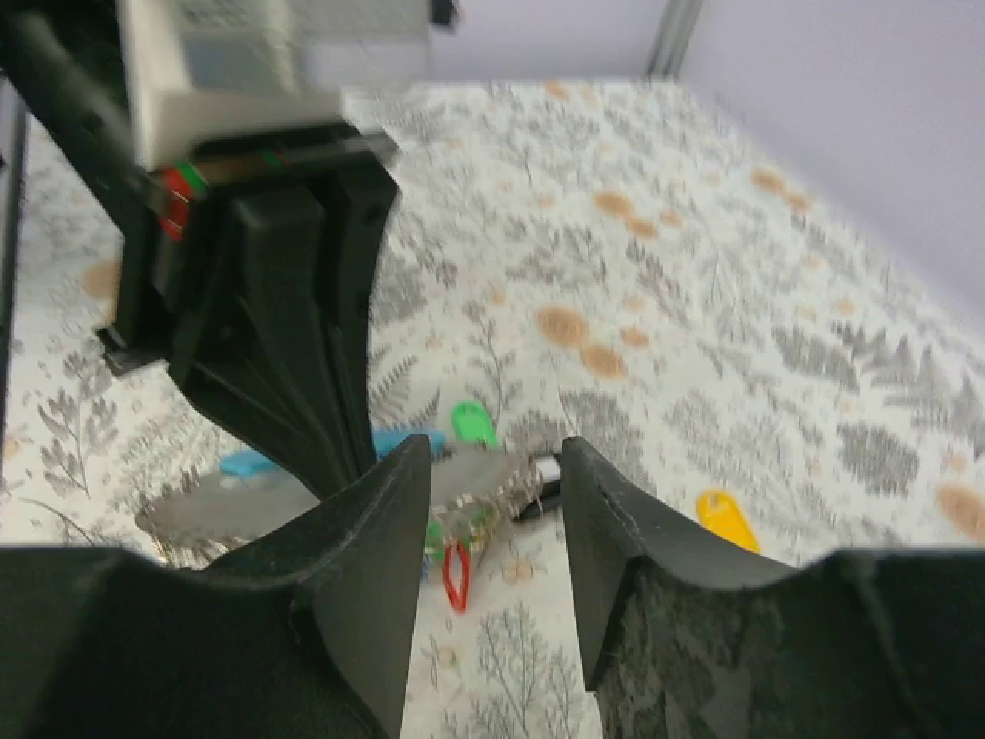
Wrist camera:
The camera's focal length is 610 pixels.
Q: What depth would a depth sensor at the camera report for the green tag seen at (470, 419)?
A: 0.36 meters.
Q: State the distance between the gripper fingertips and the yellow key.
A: 0.24 meters.
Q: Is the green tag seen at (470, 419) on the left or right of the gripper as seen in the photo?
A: Left.
